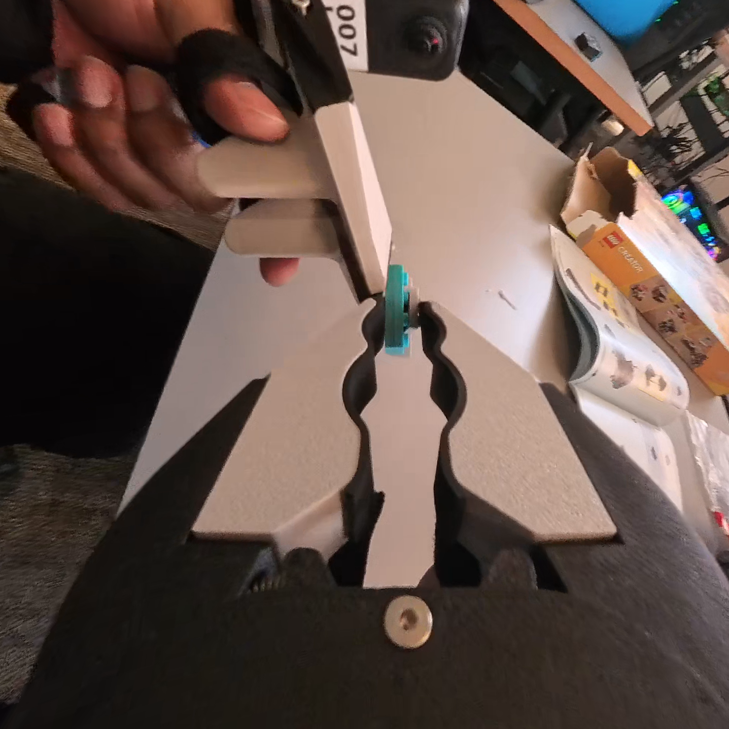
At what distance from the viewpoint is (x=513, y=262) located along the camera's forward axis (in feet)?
1.14

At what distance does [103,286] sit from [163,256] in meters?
0.05

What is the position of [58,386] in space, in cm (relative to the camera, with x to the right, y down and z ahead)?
(-21.1, 1.4, 31.6)

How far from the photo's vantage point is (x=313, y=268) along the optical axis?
0.24 meters

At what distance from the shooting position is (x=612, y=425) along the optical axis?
31.2 centimetres

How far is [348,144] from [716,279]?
58.4 centimetres

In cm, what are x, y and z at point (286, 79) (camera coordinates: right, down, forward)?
(-2.7, -10.4, 14.6)

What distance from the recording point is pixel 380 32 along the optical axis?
7.76 inches

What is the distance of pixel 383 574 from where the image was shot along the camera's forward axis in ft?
0.64

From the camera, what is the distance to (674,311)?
0.41 metres

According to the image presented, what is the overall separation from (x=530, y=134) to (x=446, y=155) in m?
0.20

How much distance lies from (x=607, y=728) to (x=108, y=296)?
351 millimetres

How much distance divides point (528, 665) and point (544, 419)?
47mm

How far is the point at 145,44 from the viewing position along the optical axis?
156 millimetres

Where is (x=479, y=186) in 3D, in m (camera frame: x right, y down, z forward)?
(0.110, -0.169, 0.366)

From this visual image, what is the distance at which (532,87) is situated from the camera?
1.07m

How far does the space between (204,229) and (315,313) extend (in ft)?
3.27

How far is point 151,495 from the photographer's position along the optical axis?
75mm
